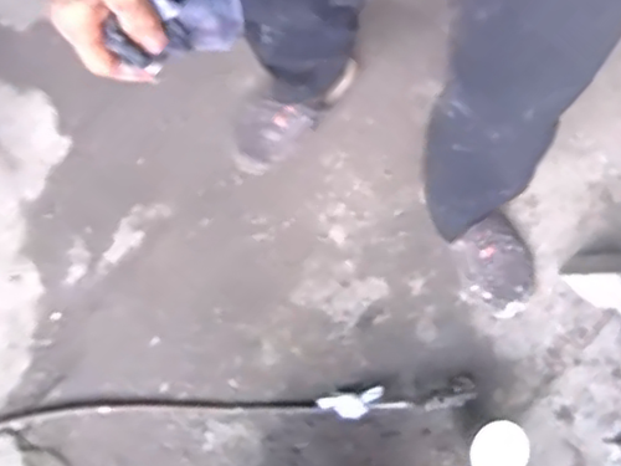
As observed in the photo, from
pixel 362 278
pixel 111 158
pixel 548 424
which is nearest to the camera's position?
pixel 548 424

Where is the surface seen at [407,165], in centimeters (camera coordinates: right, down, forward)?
(16.8, -11.5, 129.0)

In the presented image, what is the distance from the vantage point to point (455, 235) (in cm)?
113.4

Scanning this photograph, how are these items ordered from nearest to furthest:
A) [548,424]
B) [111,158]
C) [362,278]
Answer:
[548,424], [362,278], [111,158]

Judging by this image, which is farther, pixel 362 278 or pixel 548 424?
pixel 362 278

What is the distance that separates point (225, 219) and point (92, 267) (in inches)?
8.94

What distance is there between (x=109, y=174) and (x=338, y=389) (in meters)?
0.560

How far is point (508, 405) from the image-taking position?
3.690 ft

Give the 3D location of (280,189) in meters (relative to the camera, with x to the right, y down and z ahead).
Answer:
(-0.048, -0.073, 1.282)

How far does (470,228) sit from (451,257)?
0.339 ft

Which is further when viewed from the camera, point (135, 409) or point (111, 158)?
point (111, 158)

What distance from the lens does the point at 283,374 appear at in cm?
119.3

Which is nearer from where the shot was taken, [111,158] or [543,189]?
[543,189]

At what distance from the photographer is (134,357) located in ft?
4.029

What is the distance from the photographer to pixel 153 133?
1406 millimetres

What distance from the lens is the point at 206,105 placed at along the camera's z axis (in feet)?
4.416

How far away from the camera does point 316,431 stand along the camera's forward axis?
114.5 centimetres

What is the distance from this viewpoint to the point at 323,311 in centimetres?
121.9

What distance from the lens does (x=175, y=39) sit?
1.942 feet

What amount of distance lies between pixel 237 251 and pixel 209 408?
0.247m

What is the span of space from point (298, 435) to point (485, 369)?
296 mm

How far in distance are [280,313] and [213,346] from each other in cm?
11.3

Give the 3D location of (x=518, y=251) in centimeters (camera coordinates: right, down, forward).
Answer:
(32.7, 2.9, 116.7)
